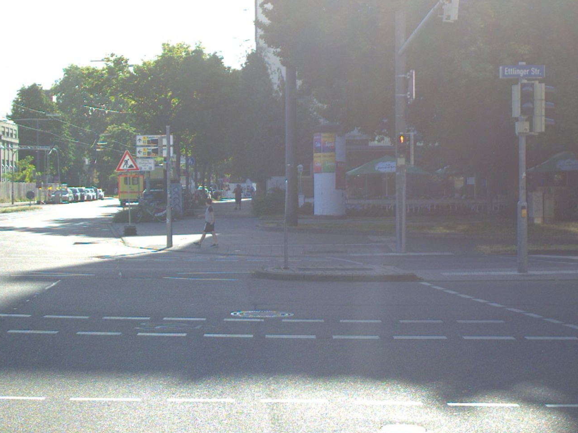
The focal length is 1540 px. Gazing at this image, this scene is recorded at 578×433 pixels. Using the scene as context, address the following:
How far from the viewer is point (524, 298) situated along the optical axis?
2139 cm

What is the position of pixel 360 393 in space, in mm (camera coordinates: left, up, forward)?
(-558, -1374, 12011)

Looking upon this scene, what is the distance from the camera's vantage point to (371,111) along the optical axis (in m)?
45.7

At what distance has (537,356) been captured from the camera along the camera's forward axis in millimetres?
14955

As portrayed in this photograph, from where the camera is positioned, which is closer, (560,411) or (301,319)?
(560,411)

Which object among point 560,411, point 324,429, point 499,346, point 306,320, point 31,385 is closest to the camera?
point 324,429

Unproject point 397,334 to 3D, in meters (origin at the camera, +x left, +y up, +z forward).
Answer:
(-1.19, -1.28, 16.87)

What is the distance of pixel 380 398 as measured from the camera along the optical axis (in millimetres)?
11796

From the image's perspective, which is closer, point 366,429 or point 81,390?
point 366,429

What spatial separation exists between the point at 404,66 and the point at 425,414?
34.7 meters

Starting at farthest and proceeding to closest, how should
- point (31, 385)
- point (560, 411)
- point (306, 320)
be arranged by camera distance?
point (306, 320), point (31, 385), point (560, 411)

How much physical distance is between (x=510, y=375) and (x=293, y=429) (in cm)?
373

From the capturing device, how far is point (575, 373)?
13.7m

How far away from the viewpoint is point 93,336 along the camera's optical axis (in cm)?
1620

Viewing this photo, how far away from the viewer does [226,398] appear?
1171cm

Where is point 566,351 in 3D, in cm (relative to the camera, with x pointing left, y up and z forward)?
(-276, -134, 1535)

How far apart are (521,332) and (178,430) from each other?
7998mm

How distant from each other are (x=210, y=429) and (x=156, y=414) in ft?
2.51

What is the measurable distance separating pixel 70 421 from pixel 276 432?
1412mm

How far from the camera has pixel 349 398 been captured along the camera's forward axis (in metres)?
11.8

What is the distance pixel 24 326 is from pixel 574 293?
28.2 feet

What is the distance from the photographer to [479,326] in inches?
701
